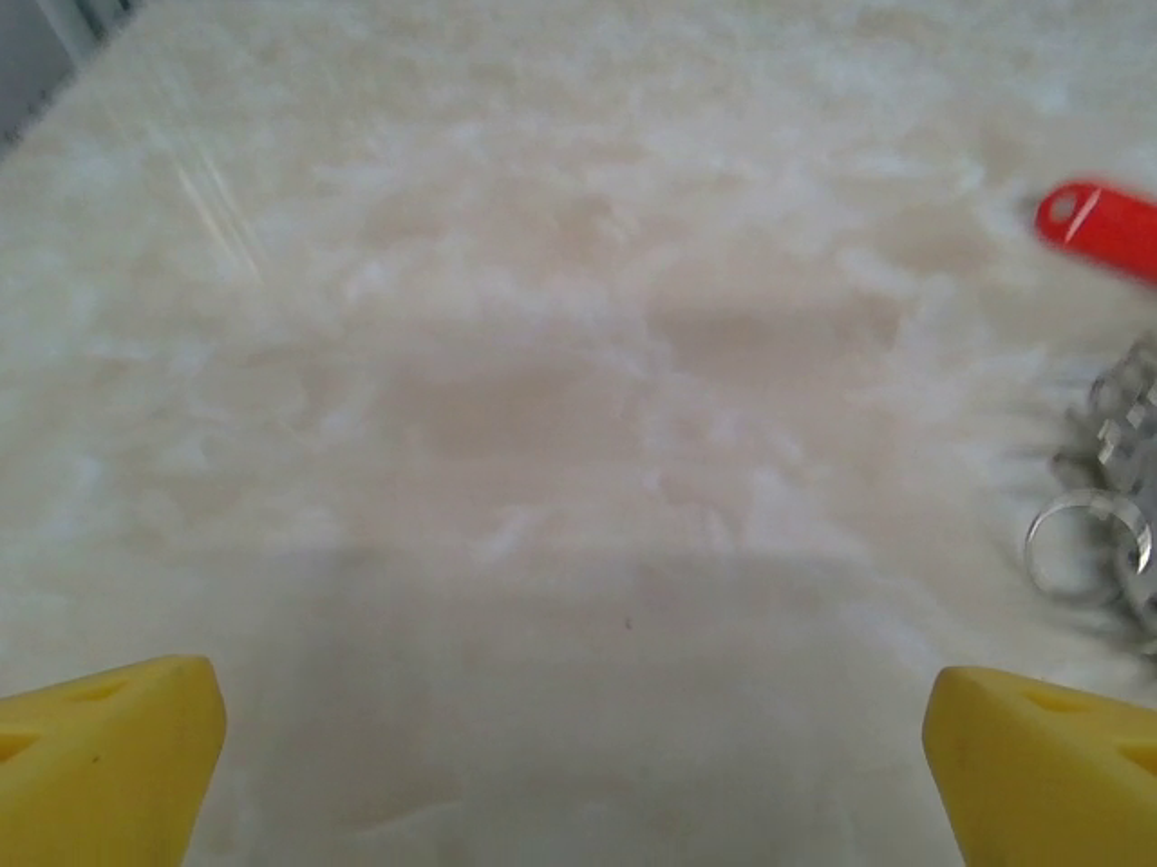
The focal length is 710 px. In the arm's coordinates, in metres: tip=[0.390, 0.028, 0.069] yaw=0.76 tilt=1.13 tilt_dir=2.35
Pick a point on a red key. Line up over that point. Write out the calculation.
Red key: pixel (1098, 221)
Where the gripper would land: (581, 791)
Offset right in the image: about 0.150 m
Offset up in the image: about 0.146 m
Image right, in the arm's axes = (cos(yaw), sin(yaw)) = (cos(0.76), sin(0.76)) = (0.725, 0.689)
Image up, in the arm's axes = (-sin(yaw), cos(yaw)) = (-0.689, 0.725)
Move = offset right * image right + offset up * image up = 0.150 * (0.725, 0.689) + 0.146 * (-0.689, 0.725) = (0.008, 0.209) m
New position = tip + move = (0.390, 0.028) + (0.008, 0.209) = (0.398, 0.237) m
Length of the move = sqrt(0.008^2 + 0.209^2) = 0.209 m
Lined up already (within 0.02 m)? 0.209 >= 0.02, so no
